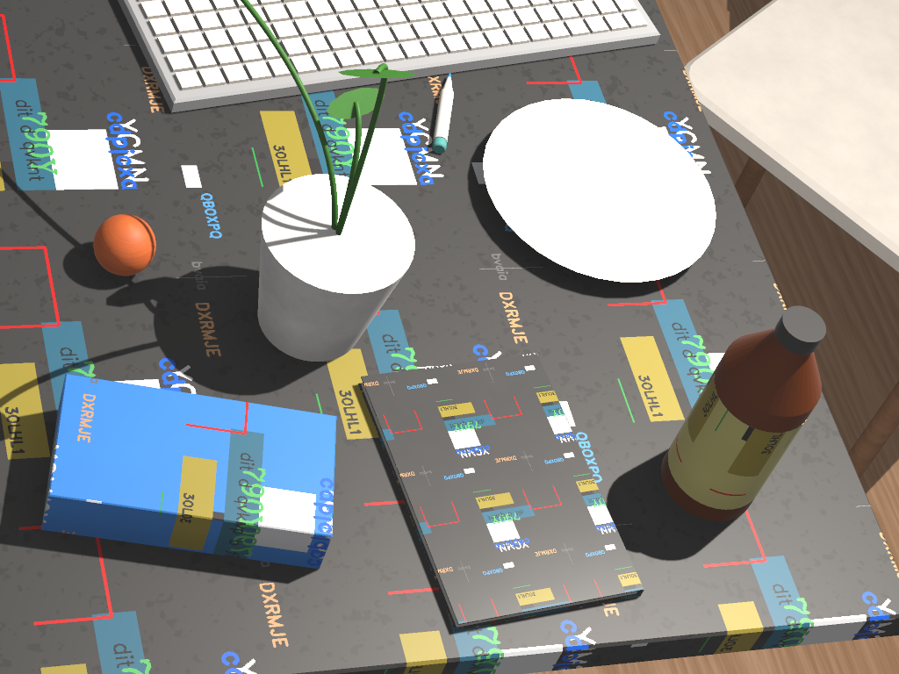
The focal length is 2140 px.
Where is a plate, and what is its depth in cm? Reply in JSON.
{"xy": [599, 190], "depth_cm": 165.4}
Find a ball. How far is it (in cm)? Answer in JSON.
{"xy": [125, 245], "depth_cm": 145.2}
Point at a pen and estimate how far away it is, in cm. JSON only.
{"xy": [443, 118], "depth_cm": 164.9}
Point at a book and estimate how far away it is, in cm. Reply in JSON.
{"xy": [498, 491], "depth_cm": 144.2}
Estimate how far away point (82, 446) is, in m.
1.339
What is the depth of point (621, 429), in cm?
151.6
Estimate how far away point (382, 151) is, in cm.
162.5
